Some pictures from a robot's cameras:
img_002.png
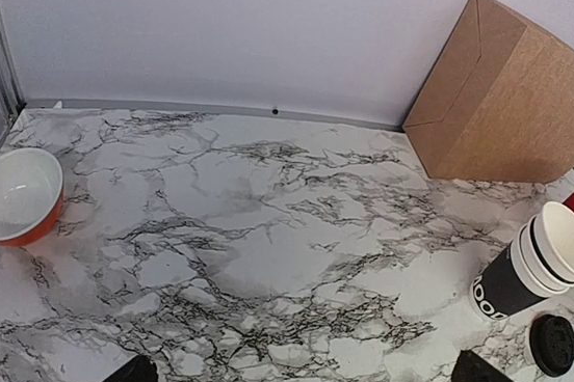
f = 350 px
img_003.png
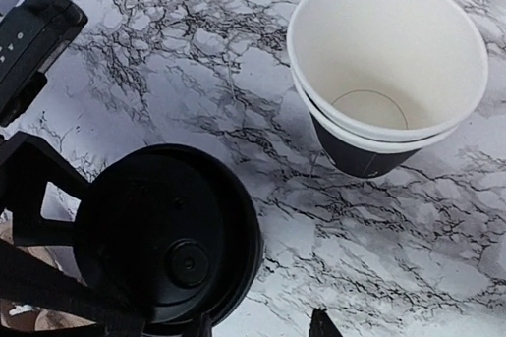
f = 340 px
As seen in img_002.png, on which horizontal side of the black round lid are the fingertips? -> left
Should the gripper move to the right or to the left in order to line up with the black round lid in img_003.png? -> left
